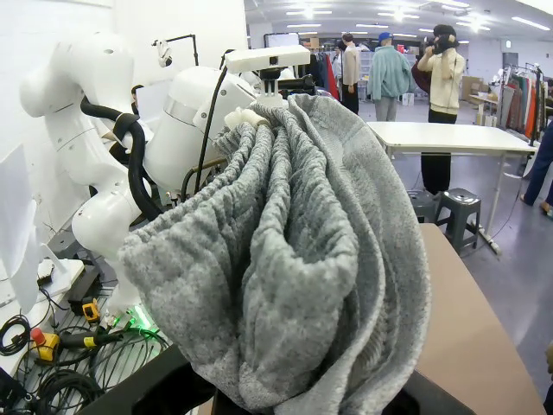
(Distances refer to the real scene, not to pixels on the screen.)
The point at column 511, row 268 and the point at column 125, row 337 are 2266 mm apart.
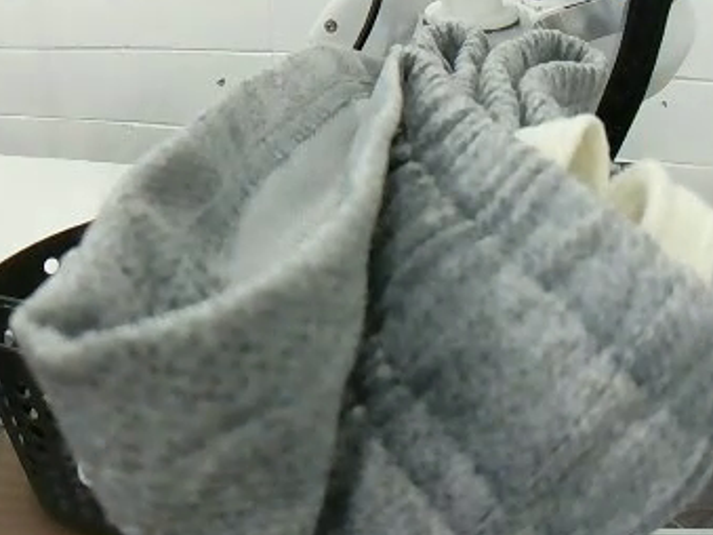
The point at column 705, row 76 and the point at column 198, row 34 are 1157 mm apart.
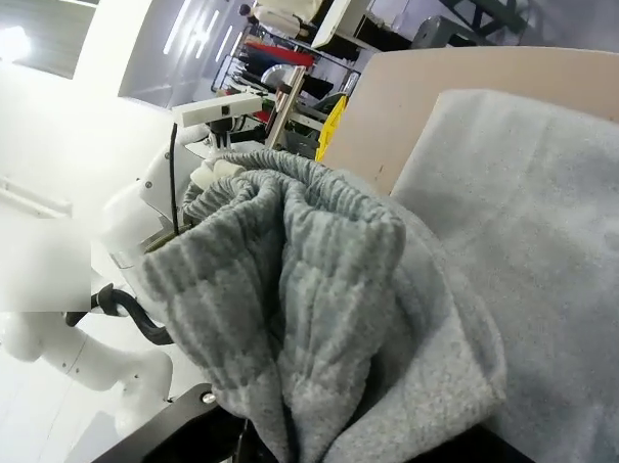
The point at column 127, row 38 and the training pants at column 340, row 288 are 4318 mm apart.
